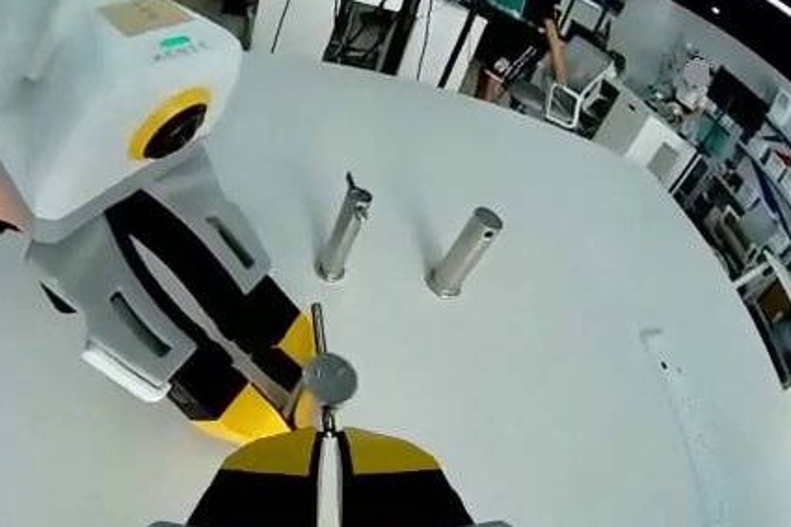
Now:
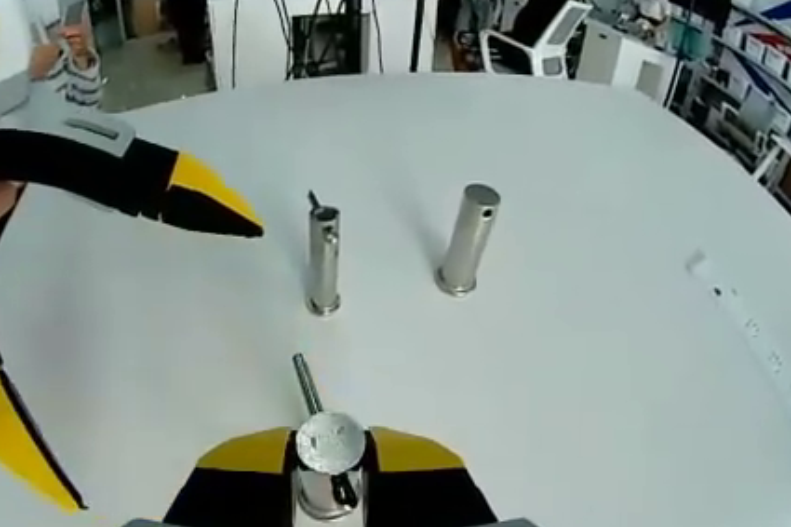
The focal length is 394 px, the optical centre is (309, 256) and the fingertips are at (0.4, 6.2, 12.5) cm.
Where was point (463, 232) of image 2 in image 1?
[462, 245]
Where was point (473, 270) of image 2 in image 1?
[461, 280]
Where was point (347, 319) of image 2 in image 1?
[347, 288]
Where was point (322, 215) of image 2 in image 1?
[358, 195]
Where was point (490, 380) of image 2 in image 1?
[454, 375]
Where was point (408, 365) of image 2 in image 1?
[390, 342]
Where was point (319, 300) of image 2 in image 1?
[327, 266]
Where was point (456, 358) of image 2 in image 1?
[431, 349]
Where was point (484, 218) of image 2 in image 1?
[484, 238]
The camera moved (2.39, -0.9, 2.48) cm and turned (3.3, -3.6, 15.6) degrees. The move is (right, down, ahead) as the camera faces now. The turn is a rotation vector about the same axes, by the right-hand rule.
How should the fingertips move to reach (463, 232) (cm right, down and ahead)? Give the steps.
In image 1: (462, 245)
Lens distortion: too large to triangulate
Depth ≈ 19.3 cm
Right of the camera ≈ 8.0 cm
Down from the camera ≈ -1.2 cm
From the fingertips = (right, down, depth) - fingertips = (8.0, -1.2, 19.3) - (0.4, 6.2, 12.5) = (7.6, -7.4, 6.8) cm
Is that point where the fingertips would close? no
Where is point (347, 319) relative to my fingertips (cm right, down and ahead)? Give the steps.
In image 1: (347, 288)
Lens distortion: small
Corrected for the turn = (347, 288) rotated by (-3.3, 3.6, -15.6) degrees = (383, 296)
Shift in x = 383 - 347 = 36 px
Pixels from centre = 383 - 309 = 74 px
Depth = (focal length · move right - pixels from centre · move ahead) / shift = (394 · 2.39 - 74 · 2.48) / 36 = (941.66 - 183.52) / 36 = 758.14 / 36 = 21.1 cm
Right of the camera = (x - centre x) · depth / focal length = (347 - 309) · 21.1 / 394 = 2.0 cm
Down from the camera = (y - centre y) · depth / focal length = (319 - 256) · 21.1 / 394 = 3.4 cm
From the fingertips = (right, down, depth) - fingertips = (2.0, 3.4, 21.1) - (0.4, 6.2, 12.5) = (1.6, -2.8, 8.6) cm
Is that point where the fingertips would close? no
